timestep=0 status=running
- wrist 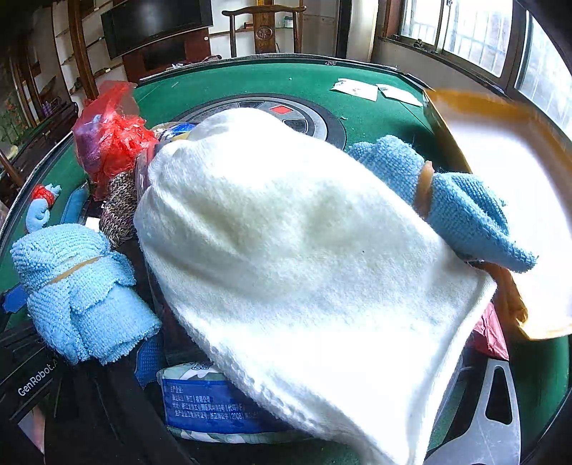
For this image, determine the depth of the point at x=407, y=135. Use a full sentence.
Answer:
The depth at the point at x=407, y=135 is 0.250 m.
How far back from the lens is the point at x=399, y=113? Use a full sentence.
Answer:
The estimated depth of the point at x=399, y=113 from the camera is 0.297 m.
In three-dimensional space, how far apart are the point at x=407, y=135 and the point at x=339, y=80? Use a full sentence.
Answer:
The Euclidean distance from the point at x=407, y=135 to the point at x=339, y=80 measures 0.248 m.
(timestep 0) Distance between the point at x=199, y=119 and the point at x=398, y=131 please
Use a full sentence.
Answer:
The actual distance between the point at x=199, y=119 and the point at x=398, y=131 is close to 0.281 m.
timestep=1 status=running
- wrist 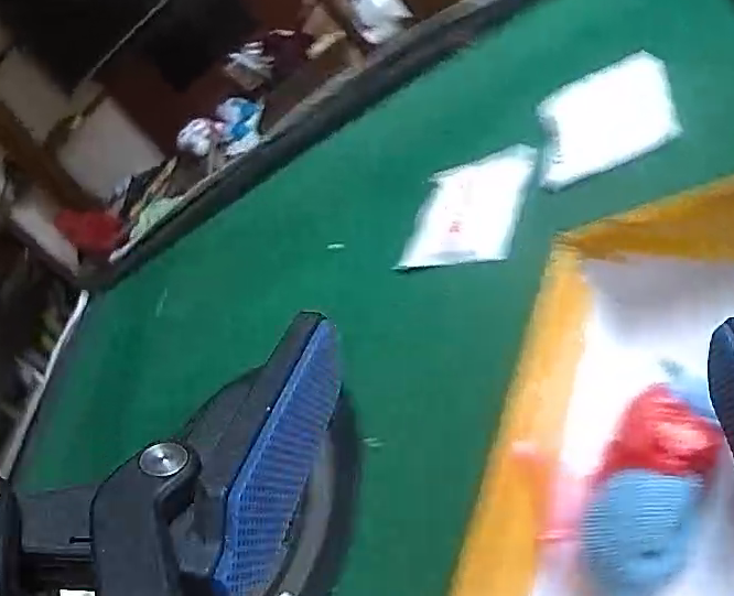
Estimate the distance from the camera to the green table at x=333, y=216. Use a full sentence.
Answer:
From the viewpoint of this photo, the green table at x=333, y=216 is 0.522 m away.
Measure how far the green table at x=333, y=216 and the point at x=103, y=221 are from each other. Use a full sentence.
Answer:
The real-world distance between the green table at x=333, y=216 and the point at x=103, y=221 is approximately 2.971 m.
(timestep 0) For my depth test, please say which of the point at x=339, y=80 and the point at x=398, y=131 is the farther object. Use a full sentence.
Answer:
In terms of distance to the camera, between the point at x=339, y=80 and the point at x=398, y=131 the larger belongs to the point at x=339, y=80.
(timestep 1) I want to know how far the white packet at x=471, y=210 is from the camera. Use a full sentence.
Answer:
In camera coordinates, the white packet at x=471, y=210 has a depth of 0.397 m.
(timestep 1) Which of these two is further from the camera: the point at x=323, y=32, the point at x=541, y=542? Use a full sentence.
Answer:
Ranking the point at x=323, y=32 and the point at x=541, y=542 by depth, the farther comes out as the point at x=323, y=32.
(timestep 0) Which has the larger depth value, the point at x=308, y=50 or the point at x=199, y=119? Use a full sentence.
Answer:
Depth comparison of the point at x=308, y=50 and the point at x=199, y=119: the farther is the point at x=308, y=50.
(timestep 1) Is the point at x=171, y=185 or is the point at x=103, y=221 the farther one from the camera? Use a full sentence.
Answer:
As for the point at x=171, y=185 and the point at x=103, y=221, the farther away is the point at x=103, y=221.
